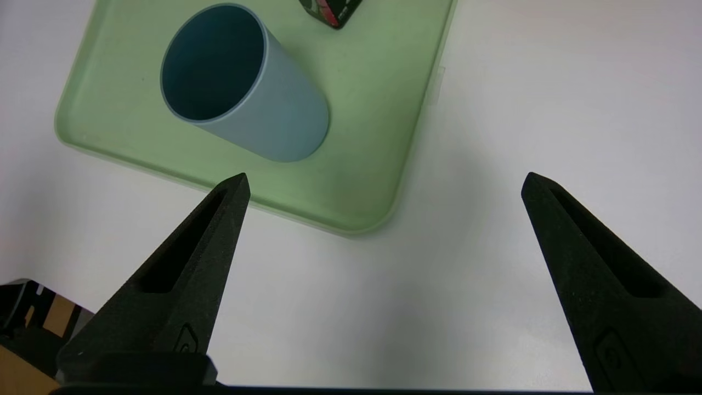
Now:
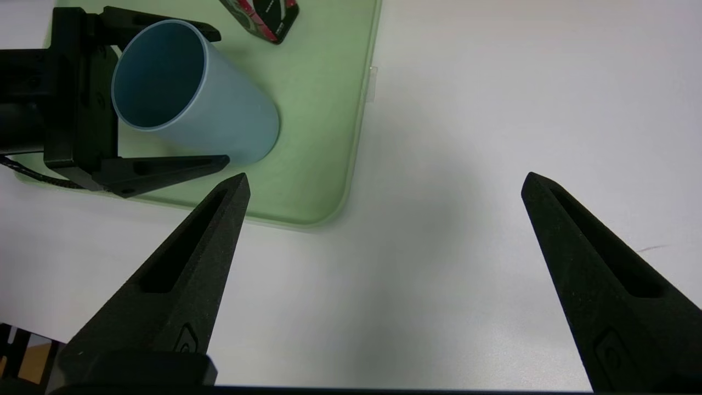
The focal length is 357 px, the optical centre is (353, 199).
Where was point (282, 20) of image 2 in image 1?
[346, 3]
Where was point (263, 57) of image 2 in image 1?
[319, 43]
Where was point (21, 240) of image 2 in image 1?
[57, 201]
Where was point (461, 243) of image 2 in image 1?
[516, 275]
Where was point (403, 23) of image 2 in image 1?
[481, 22]
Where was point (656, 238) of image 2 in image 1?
out of view
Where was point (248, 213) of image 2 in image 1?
[286, 207]
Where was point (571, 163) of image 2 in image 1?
[657, 205]
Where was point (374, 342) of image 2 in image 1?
[406, 365]
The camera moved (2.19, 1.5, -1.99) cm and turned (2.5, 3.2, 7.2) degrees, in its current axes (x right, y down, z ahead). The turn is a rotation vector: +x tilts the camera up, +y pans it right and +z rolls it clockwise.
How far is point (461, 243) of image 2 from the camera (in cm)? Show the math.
Same point in image 1: (516, 275)
Lens distortion: small
Corrected for the turn = (516, 275) rotated by (-2.5, -3.2, -7.2) degrees = (503, 270)
Shift in x = 503 - 461 = 42 px
Pixels from centre = 503 - 353 = 150 px
Depth = (focal length · move right - pixels from centre · move ahead) / shift = (357 · 2.19 - 150 · (-1.99)) / 42 = (781.83 - (-298.5)) / 42 = 1080.33 / 42 = 25.7 cm
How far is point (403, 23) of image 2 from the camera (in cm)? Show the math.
Same point in image 1: (481, 22)
Lens distortion: small
Corrected for the turn = (481, 22) rotated by (-2.5, -3.2, -7.2) degrees = (435, 31)
Shift in x = 435 - 403 = 32 px
Pixels from centre = 435 - 353 = 82 px
Depth = (focal length · move right - pixels from centre · move ahead) / shift = (357 · 2.19 - 82 · (-1.99)) / 32 = (781.83 - (-163.18)) / 32 = 945.01 / 32 = 29.5 cm
